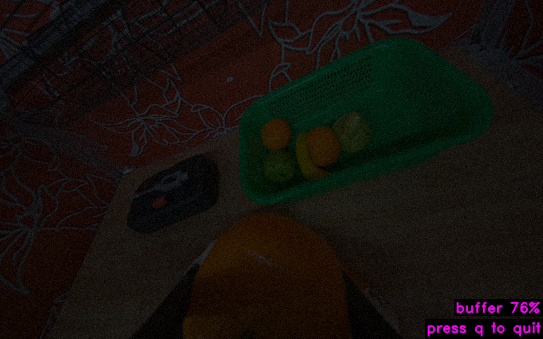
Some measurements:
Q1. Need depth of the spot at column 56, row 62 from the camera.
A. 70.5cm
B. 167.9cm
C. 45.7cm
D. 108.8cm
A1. C

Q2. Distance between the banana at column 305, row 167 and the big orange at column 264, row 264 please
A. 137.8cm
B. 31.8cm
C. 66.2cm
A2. B

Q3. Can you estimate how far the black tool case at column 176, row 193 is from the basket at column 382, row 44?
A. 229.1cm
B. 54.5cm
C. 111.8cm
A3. B

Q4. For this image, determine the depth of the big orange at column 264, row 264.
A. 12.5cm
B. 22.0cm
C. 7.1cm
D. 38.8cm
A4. C

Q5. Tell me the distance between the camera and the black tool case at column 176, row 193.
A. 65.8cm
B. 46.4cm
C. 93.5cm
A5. B

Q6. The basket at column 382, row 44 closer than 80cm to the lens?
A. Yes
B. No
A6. A

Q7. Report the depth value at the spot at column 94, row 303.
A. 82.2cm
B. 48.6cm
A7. B

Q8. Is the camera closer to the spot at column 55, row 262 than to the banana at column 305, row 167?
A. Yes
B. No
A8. B

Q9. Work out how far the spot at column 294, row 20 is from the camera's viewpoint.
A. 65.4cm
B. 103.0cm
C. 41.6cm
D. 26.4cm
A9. C

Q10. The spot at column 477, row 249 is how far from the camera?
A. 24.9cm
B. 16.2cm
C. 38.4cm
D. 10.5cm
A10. A

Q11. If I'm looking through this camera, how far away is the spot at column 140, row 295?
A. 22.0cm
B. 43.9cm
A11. B

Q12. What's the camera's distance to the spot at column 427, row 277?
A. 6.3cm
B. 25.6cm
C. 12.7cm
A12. B

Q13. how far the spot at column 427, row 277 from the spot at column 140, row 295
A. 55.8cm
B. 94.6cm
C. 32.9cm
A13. A

